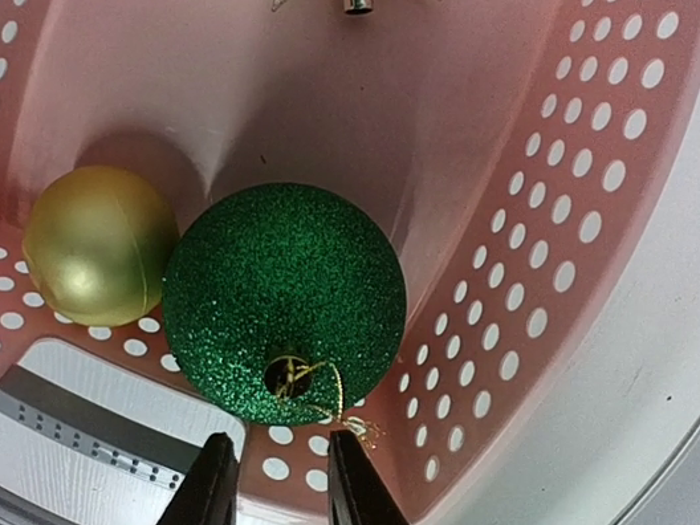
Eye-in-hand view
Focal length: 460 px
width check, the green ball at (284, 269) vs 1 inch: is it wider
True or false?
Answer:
true
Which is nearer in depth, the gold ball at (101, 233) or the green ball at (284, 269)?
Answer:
the green ball
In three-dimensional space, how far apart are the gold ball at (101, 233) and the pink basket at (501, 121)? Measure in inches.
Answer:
approximately 5.8 inches
